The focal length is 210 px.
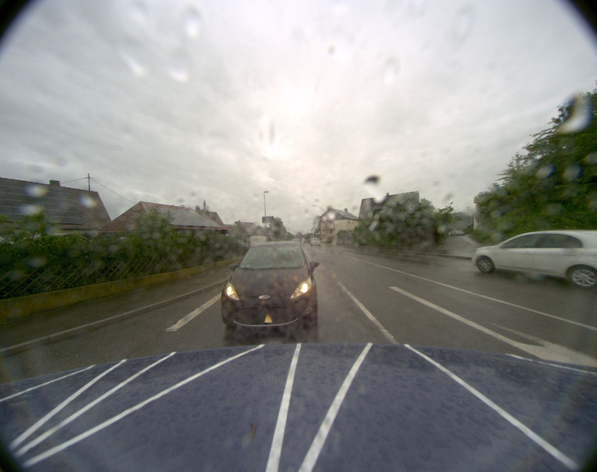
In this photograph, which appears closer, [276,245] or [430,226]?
[430,226]

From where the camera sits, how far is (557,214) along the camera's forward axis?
472 inches

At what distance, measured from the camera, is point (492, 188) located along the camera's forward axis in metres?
23.5

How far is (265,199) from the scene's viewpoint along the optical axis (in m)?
28.1

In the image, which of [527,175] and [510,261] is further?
[527,175]

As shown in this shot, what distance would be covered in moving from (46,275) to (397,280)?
985 centimetres

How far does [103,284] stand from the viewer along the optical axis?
6.21 m

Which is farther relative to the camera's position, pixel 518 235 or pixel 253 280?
pixel 518 235

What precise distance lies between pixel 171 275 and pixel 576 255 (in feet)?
40.8

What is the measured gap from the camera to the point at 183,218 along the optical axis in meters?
18.1

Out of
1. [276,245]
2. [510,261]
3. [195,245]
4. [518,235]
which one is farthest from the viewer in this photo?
[276,245]

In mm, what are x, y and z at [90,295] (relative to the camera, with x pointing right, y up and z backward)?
(-5575, -1511, -5577)

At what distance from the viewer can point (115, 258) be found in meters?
6.11

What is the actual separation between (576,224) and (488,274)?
24.4 feet

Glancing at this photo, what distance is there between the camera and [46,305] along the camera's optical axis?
4860 millimetres

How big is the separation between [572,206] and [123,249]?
22.6 meters

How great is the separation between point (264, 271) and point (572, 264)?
803 cm

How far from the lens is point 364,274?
897 cm

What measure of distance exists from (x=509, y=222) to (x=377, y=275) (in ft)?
48.8

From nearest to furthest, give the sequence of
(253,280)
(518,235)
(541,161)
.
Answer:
(253,280) → (541,161) → (518,235)

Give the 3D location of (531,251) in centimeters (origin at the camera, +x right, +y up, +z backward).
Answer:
(708, -39, -642)

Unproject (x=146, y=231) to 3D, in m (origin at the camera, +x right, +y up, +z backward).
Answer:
(-8.50, 0.36, -11.60)

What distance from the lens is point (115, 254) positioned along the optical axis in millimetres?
6118
